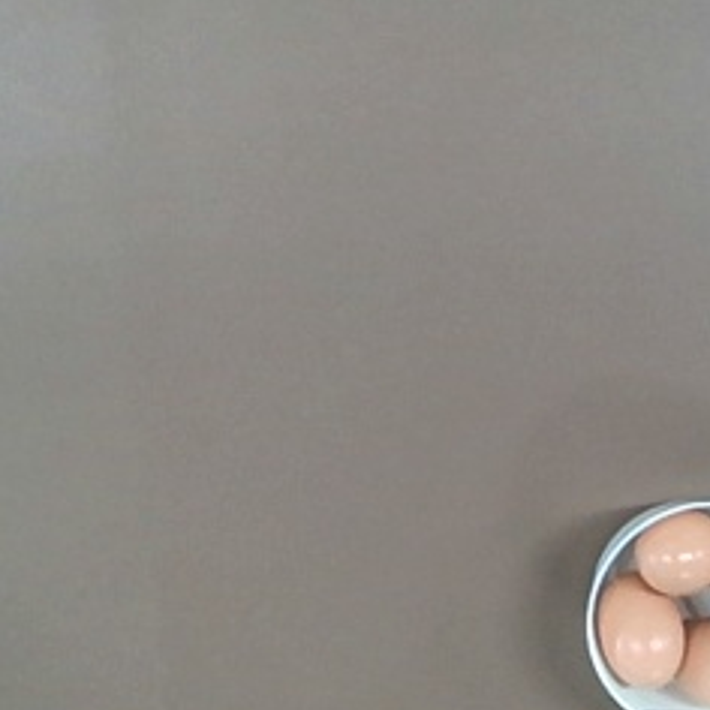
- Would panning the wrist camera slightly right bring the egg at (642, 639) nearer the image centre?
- yes
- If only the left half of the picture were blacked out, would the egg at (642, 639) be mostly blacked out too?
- no
